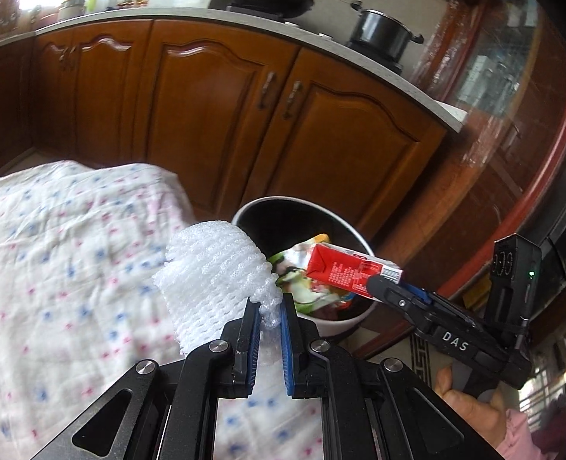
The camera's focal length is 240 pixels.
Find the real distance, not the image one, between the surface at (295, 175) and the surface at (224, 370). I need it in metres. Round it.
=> 0.67 m.
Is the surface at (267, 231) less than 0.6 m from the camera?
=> Yes.
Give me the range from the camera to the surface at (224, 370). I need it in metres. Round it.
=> 0.07 m.
